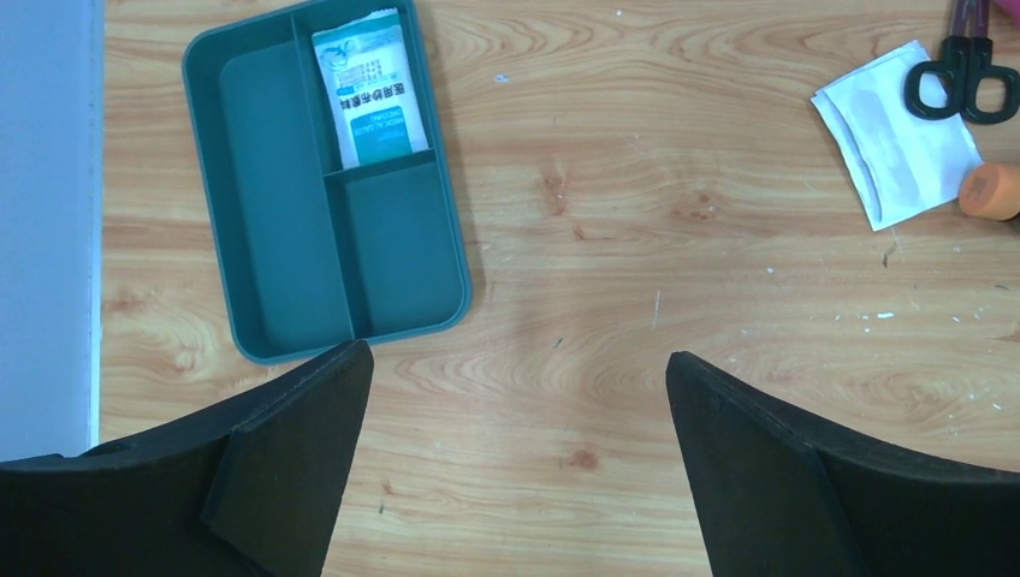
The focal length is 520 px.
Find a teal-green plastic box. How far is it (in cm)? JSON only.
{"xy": [338, 239], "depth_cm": 32.2}
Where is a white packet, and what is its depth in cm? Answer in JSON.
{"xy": [359, 48], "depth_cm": 33.5}
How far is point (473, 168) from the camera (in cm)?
33.3
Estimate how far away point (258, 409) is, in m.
0.093
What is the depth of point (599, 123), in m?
0.322
